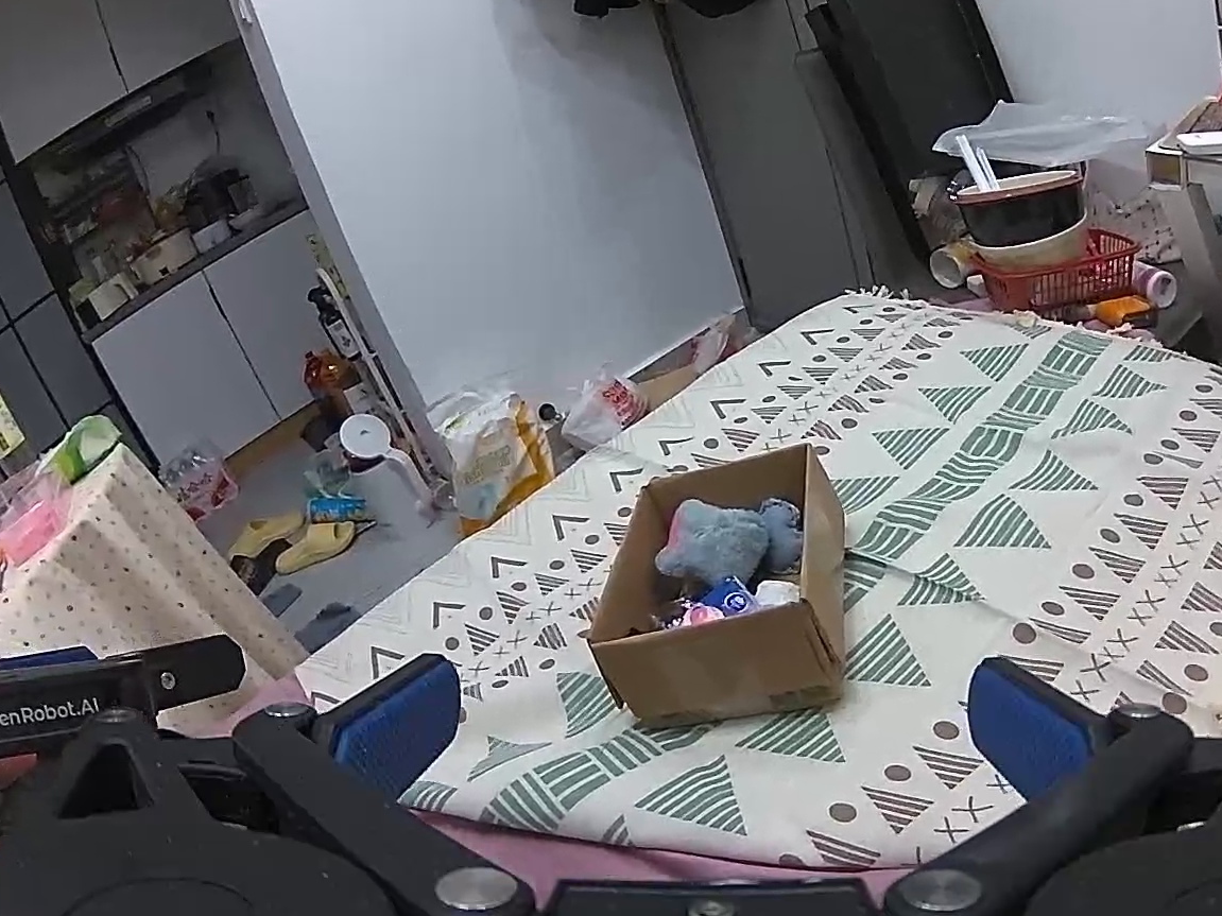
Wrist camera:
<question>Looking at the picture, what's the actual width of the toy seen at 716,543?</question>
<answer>2.9 in, roughly.</answer>
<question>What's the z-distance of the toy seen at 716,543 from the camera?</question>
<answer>23.4 in.</answer>
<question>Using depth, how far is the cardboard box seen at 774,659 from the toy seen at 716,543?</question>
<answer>Somewhere around 5.0 in.</answer>
